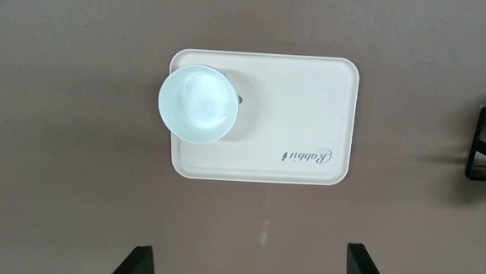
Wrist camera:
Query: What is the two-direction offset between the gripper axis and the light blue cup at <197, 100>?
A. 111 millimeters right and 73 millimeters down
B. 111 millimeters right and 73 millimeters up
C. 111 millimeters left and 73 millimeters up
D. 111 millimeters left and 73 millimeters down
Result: C
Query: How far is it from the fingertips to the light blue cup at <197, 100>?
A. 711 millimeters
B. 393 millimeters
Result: B
